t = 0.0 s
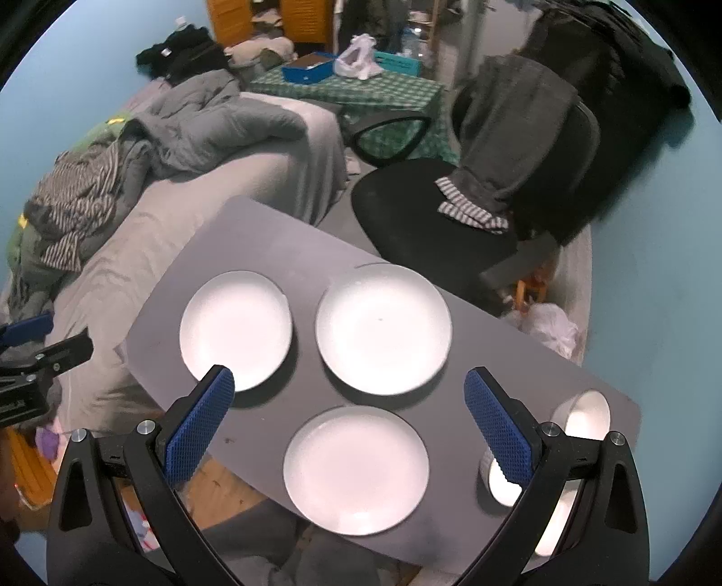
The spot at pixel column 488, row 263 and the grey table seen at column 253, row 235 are 21.9 inches apart.
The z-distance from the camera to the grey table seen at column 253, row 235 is 17.1 inches.
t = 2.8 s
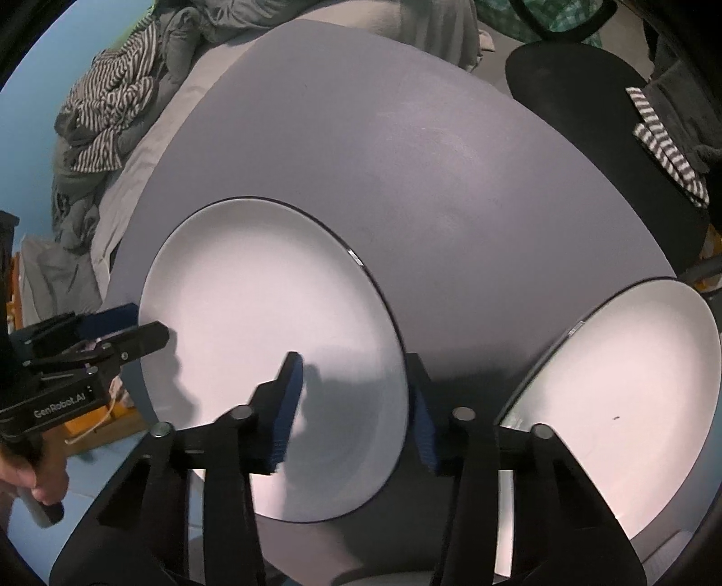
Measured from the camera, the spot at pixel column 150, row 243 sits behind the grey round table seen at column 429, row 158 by 2.5 inches.
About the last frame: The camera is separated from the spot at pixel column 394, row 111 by 4.8 inches.
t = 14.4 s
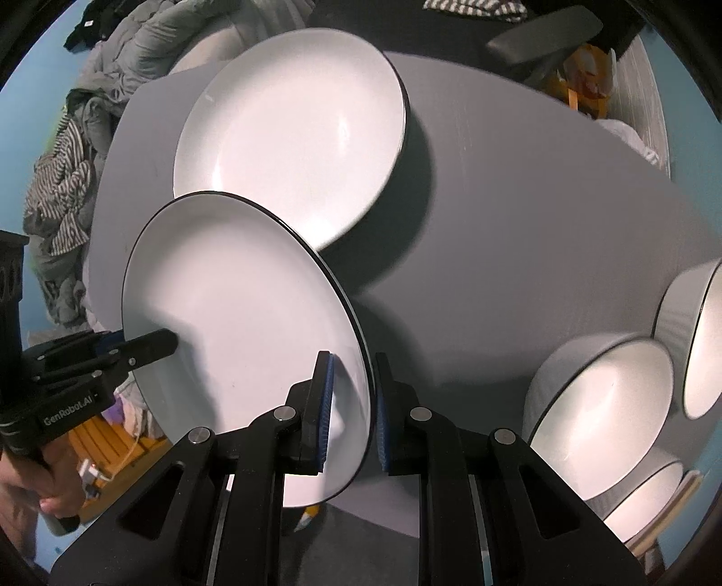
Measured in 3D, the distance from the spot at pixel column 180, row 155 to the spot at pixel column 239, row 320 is 5.7 inches.
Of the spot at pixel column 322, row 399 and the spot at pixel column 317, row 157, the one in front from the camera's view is the spot at pixel column 322, row 399.
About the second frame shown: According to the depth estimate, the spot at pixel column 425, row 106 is 4.6 inches from the camera.
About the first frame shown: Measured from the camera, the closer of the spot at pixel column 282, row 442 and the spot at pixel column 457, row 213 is the spot at pixel column 282, row 442.
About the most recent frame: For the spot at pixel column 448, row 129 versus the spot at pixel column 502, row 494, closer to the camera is the spot at pixel column 502, row 494.
